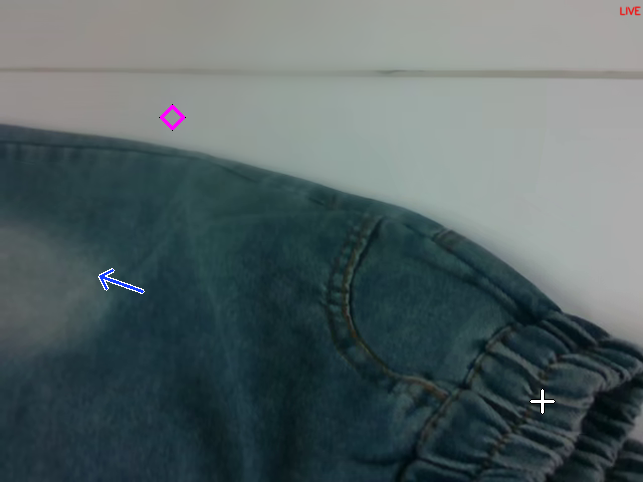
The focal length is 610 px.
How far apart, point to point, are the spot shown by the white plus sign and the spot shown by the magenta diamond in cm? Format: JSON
{"result_cm": 28.2}
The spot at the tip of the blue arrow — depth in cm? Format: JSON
{"result_cm": 34.8}
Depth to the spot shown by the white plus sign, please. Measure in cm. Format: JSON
{"result_cm": 23.4}
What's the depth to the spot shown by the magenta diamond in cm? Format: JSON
{"result_cm": 39.6}
